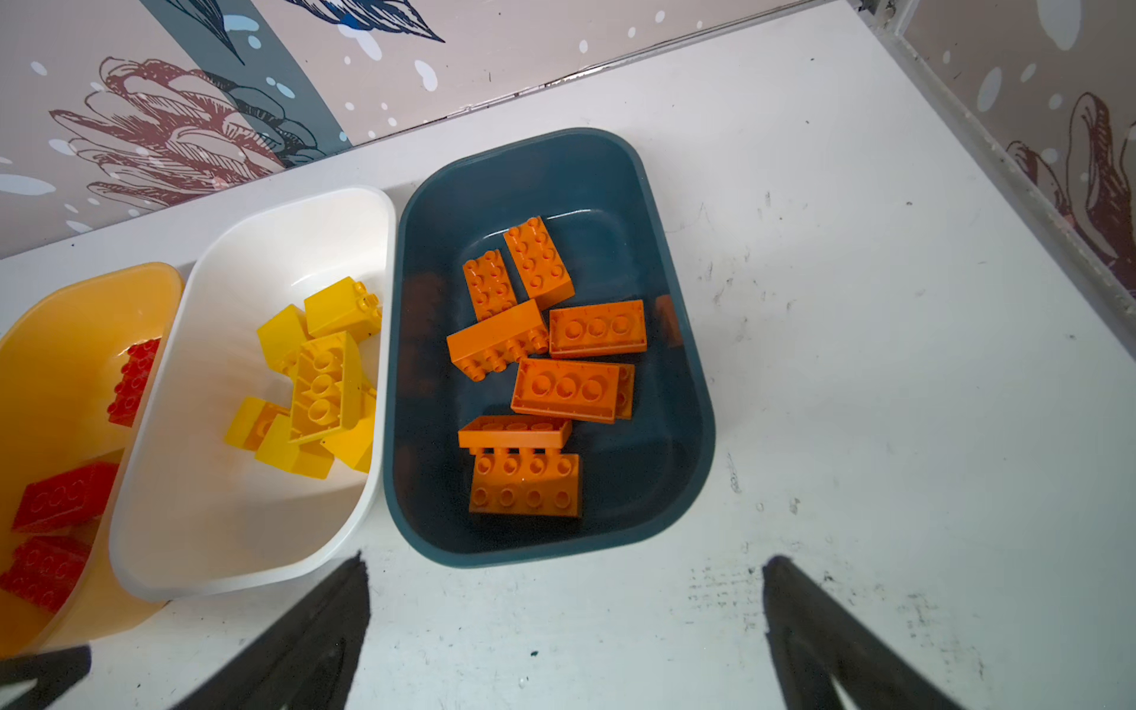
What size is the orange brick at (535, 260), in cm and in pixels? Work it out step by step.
Actual span: about 6.6 cm
Opposite edges: (519, 225), (556, 303)
Span in the image = sqrt((556 - 519)^2 + (303 - 225)^2) = 86 px
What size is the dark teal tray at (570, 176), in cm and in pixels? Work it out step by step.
Actual span: about 24.5 cm
Opposite edges: (488, 151), (569, 554)
Span in the image = sqrt((569 - 488)^2 + (554 - 151)^2) = 411 px
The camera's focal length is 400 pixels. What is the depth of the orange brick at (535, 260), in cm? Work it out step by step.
Depth = focal length * actual span / span in the image = 400 * 6.6 / 86 = 30.7 cm
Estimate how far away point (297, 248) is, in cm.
32.6
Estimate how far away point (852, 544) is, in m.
0.207
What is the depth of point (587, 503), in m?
0.235
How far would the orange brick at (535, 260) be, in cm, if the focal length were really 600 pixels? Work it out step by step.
Depth = focal length * actual span / span in the image = 600 * 6.6 / 86 = 46.0 cm
